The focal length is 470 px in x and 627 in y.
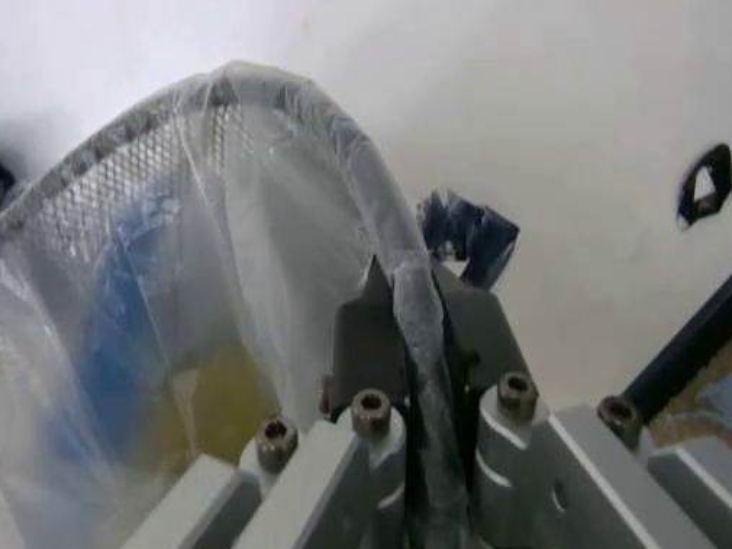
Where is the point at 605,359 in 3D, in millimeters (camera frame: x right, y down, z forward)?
(249, 67, 491)

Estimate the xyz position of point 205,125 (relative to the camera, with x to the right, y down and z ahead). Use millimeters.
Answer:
(-58, -40, 166)

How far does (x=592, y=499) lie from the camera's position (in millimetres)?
69

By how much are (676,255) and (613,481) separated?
481mm

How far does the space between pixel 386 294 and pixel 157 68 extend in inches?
10.71

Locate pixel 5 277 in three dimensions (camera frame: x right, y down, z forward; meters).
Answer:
(-0.144, 0.001, 0.180)

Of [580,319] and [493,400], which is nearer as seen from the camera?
[493,400]

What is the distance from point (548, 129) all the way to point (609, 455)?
35.7 centimetres

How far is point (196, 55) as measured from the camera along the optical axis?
31.8 centimetres

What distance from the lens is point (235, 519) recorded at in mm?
73

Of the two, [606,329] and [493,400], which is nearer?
[493,400]

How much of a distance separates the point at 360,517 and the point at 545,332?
421 millimetres

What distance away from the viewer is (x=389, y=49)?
1.127ft

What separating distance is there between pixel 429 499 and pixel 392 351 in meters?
0.023

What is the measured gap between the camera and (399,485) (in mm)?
88

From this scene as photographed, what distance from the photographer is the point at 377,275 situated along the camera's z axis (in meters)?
0.121

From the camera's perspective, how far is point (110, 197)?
181 mm

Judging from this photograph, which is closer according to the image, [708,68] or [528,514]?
[528,514]

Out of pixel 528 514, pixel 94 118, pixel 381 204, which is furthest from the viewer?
pixel 94 118

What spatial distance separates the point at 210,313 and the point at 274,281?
0.123ft

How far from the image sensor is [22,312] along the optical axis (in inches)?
7.32

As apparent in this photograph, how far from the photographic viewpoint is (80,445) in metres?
0.203

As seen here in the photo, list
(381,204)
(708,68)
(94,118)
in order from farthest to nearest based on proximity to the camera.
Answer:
(708,68)
(94,118)
(381,204)
